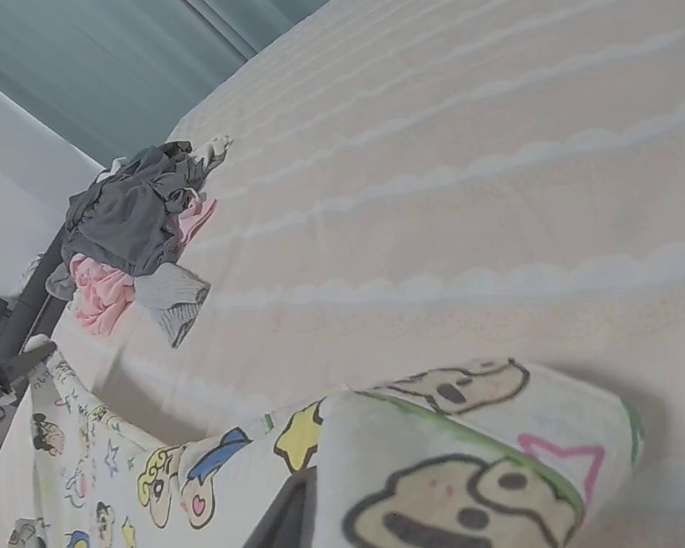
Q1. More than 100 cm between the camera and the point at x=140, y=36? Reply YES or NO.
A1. YES

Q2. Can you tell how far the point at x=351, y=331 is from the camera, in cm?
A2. roughly 20.0 cm

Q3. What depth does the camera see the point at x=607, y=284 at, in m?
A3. roughly 0.126 m

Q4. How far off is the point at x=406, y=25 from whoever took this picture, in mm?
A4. roughly 403 mm

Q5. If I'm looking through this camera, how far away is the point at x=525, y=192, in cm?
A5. roughly 17.3 cm

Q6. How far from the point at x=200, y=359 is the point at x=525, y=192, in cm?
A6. roughly 25.7 cm

